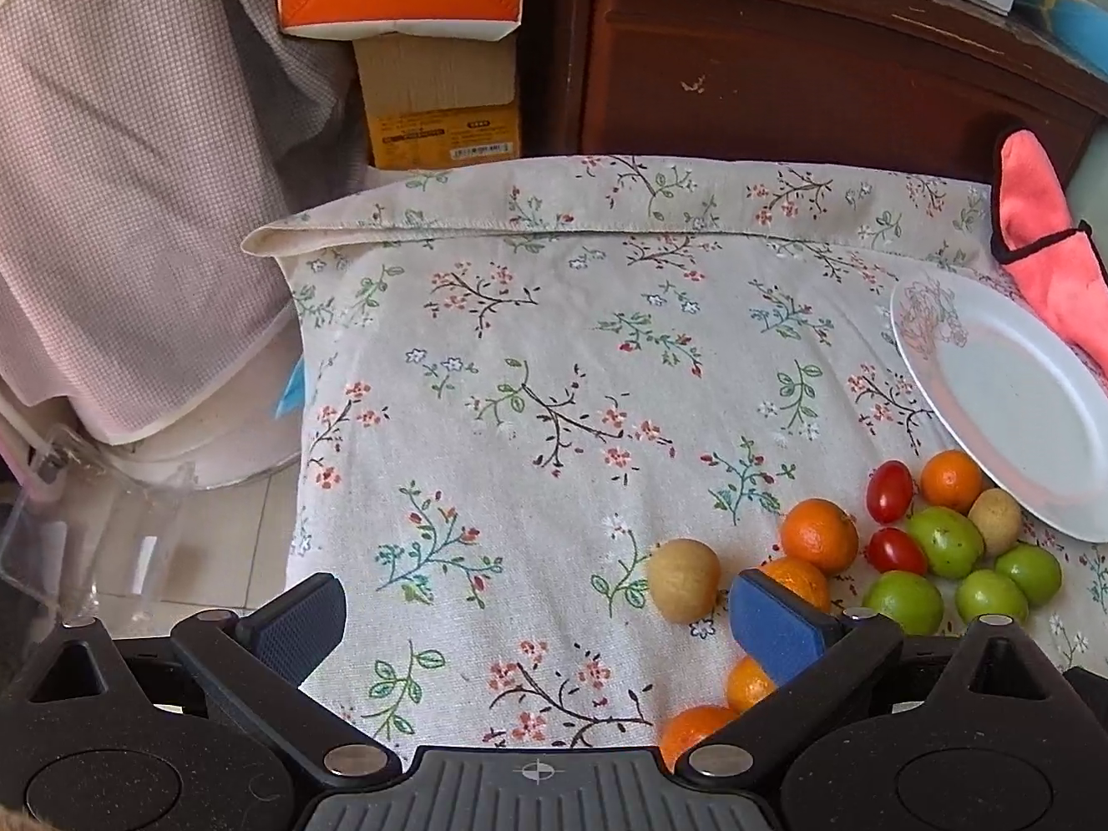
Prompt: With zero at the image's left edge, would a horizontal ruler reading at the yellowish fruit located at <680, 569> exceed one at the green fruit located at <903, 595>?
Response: No.

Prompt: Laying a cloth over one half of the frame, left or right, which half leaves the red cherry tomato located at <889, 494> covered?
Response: Right.

